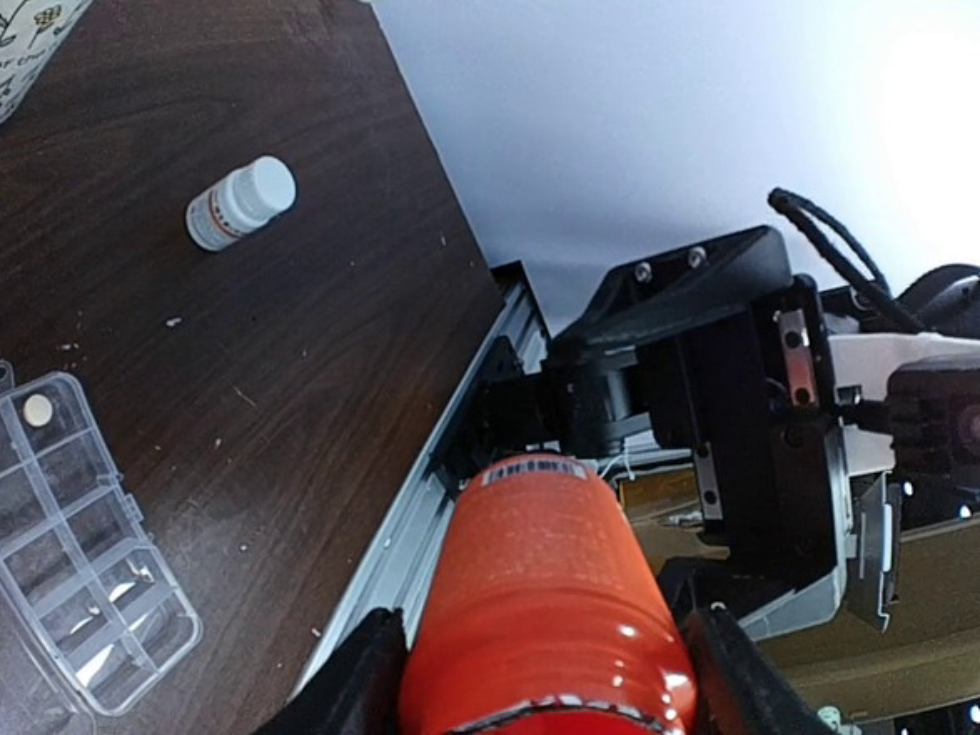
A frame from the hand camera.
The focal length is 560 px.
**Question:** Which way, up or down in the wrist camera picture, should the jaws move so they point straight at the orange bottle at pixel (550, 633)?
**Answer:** In my own camera frame, to point at the orange bottle at pixel (550, 633) I have to go up.

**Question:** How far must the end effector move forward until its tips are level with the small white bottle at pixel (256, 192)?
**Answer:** Ignoring sideways offset, the small white bottle at pixel (256, 192) is ahead of the fingertips along the gripper's pointing direction by 18.3 cm.

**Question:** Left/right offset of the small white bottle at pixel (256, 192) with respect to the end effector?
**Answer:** Lining my fingers up with the small white bottle at pixel (256, 192) takes a sideways move of 13.8 cm left.

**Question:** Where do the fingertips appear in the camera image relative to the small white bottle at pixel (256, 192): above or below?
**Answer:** In the camera image, the fingertips are below the small white bottle at pixel (256, 192).

